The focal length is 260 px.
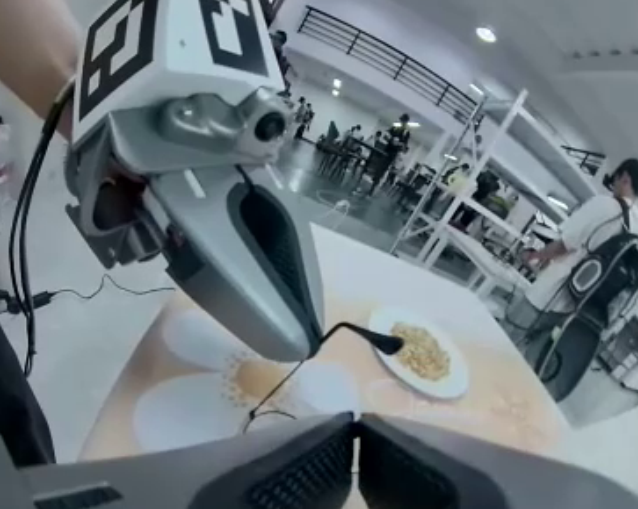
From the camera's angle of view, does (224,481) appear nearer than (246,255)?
Yes

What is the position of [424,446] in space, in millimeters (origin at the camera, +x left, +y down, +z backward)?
(-32, 61, -66)

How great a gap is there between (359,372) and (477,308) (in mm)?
443

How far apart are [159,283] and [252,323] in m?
1.442

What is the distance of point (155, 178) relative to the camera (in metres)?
0.089

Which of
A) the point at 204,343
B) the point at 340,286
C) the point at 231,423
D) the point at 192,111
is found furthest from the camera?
the point at 340,286

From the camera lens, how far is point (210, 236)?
0.320 ft

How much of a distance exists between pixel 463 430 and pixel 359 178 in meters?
4.226

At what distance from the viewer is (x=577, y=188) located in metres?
2.059

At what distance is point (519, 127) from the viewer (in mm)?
1793

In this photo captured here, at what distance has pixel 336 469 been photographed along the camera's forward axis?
8.0 cm

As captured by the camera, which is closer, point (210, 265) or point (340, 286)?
point (210, 265)

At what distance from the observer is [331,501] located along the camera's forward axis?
2.89 inches

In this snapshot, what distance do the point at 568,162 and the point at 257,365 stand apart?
290.0cm

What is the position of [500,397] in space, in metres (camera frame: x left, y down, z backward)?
(-0.249, 0.199, -0.282)

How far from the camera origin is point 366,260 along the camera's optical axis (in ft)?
1.671

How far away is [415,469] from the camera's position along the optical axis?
0.058m

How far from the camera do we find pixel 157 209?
0.095 meters

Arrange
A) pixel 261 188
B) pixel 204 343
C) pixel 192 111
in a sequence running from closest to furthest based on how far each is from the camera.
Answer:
pixel 192 111
pixel 261 188
pixel 204 343

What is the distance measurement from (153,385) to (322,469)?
15.1 cm

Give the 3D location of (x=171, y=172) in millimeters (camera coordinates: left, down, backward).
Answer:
(55, -31, -94)

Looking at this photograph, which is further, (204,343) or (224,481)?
(204,343)

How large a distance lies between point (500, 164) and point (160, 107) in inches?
94.15
